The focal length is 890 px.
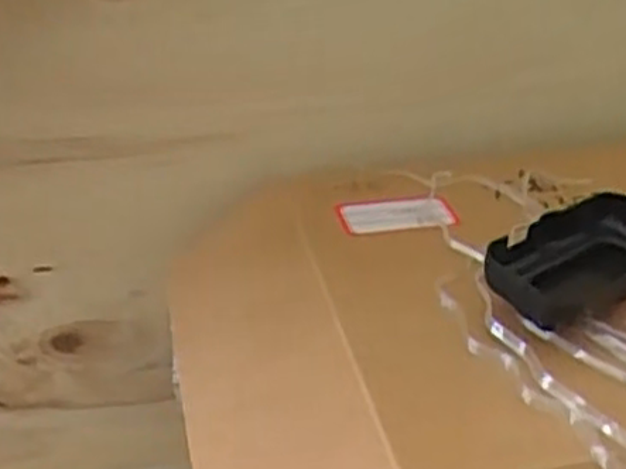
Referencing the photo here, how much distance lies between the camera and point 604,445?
33.8cm

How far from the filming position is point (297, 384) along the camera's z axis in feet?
1.291

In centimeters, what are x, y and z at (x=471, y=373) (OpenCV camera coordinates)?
(6.8, 6.0, 38.2)

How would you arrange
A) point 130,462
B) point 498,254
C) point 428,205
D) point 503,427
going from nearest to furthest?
point 503,427, point 498,254, point 428,205, point 130,462

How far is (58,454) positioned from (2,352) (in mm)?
109

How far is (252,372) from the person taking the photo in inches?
16.28

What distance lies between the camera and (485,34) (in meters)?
0.551

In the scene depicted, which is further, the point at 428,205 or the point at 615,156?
the point at 615,156

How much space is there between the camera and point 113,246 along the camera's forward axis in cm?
57.7

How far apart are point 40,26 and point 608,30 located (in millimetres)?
364

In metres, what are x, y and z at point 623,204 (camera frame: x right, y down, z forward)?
(0.161, -0.016, 0.456)

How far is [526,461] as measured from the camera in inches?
13.20

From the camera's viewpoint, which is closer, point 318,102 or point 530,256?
point 530,256

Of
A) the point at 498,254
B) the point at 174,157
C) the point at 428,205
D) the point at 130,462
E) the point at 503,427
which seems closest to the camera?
the point at 503,427

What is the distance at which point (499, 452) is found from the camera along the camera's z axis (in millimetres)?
341

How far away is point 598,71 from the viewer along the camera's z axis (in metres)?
0.615

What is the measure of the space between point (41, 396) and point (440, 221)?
31.7 cm

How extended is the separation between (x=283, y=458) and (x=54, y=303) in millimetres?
274

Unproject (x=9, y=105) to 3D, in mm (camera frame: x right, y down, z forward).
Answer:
(-163, -70, 490)

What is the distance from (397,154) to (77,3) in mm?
216

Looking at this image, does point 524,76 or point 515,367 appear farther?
point 524,76

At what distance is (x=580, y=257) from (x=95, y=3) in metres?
0.277

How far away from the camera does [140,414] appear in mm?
657
